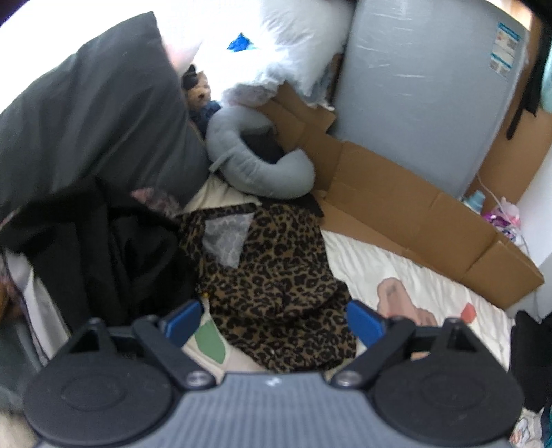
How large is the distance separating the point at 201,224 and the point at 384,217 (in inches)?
20.01

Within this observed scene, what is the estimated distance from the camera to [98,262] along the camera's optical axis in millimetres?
285

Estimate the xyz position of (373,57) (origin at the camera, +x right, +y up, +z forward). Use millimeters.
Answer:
(254, 447, 470)

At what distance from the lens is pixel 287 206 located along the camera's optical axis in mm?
585

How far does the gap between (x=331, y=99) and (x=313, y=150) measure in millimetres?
161

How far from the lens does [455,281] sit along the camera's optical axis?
1.983 feet

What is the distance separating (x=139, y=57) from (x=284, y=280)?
507 mm

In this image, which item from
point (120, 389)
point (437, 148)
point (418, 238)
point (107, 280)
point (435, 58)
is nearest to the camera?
point (120, 389)

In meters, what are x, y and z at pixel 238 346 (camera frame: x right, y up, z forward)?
(-0.051, -0.177, 0.405)

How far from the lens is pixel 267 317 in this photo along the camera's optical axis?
395mm

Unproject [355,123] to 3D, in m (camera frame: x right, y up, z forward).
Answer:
(0.229, 0.312, 0.607)

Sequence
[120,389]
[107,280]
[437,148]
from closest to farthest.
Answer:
[120,389] < [107,280] < [437,148]

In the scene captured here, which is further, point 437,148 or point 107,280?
point 437,148

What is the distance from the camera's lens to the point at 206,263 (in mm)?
483

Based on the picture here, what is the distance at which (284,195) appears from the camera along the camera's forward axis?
0.606m

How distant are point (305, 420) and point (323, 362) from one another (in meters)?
0.372

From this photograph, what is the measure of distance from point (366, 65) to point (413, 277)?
546 mm

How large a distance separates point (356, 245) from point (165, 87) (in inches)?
21.96

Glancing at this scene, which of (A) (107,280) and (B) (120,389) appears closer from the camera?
(B) (120,389)

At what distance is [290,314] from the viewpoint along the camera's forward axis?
1.299 feet

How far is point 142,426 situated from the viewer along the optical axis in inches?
1.50

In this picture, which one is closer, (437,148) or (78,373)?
(78,373)

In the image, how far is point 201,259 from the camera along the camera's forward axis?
0.455 metres
